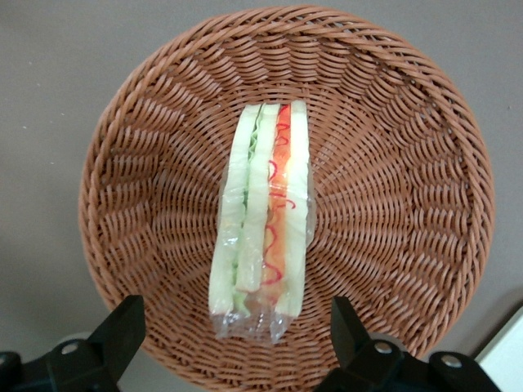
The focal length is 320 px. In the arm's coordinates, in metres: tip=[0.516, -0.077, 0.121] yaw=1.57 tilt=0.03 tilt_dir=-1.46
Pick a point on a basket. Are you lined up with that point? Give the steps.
Basket: pixel (400, 245)
Going straight down, the gripper lands at: (240, 301)
Gap right in the image ≈ 0.126 m
Gap up in the image ≈ -0.005 m (as if seen from straight overhead; perspective puts the point's pixel above the landing spot)
Image right, in the arm's axes = (cos(yaw), sin(yaw)) = (cos(1.57), sin(1.57)) = (0.001, 1.000)
Image up, in the arm's axes = (-sin(yaw), cos(yaw)) = (-1.000, 0.001)
Move = gap right × image right + gap up × image up = 0.126 × (0.001, 1.000) + (-0.005) × (-1.000, 0.001) = (0.005, 0.126) m
Goal = tip + move = (0.516, -0.077) + (0.005, 0.126) = (0.521, 0.049) m
Length of the move = √(0.005² + 0.126²) = 0.126 m
Lined up (within 0.02 m)? 0.126 ≥ 0.02, so no
